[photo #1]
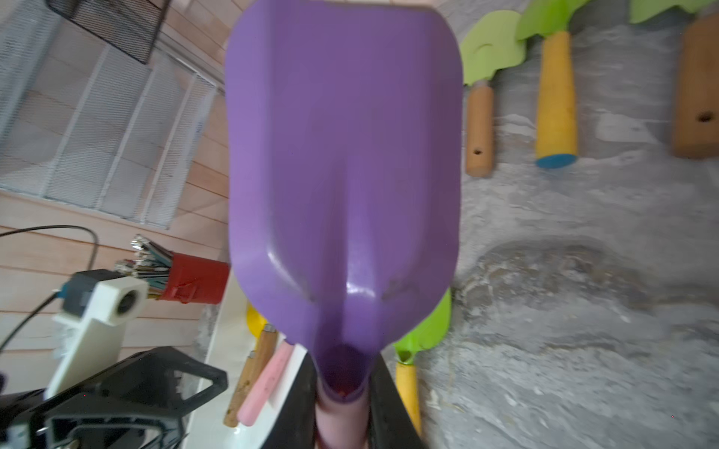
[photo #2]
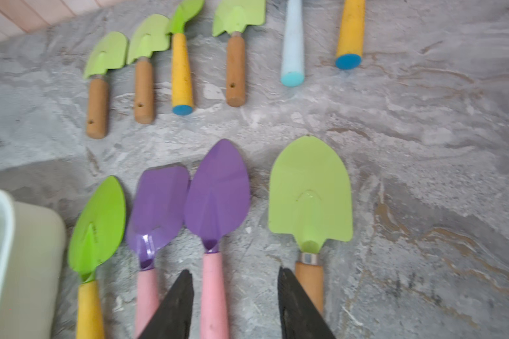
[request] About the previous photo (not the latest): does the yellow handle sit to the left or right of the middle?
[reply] right
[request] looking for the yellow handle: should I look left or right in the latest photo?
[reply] left
